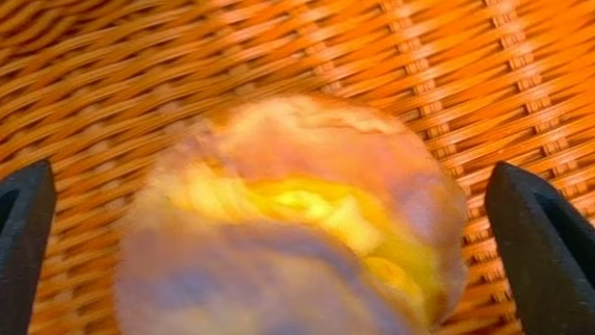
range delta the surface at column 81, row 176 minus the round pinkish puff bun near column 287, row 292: 63 millimeters.
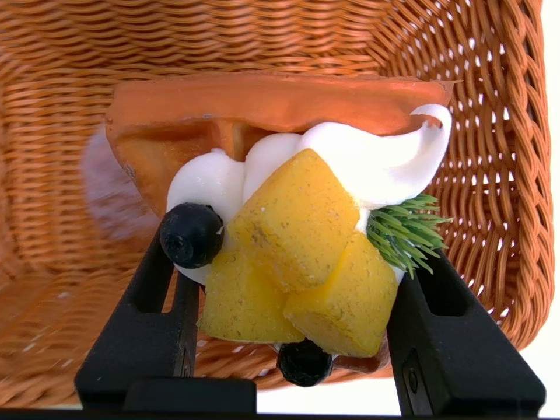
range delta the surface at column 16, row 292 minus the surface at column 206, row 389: 128 millimeters.
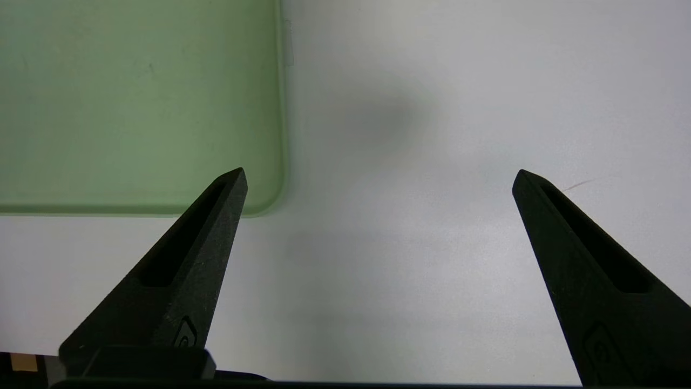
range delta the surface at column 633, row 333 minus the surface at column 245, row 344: -235 millimeters.
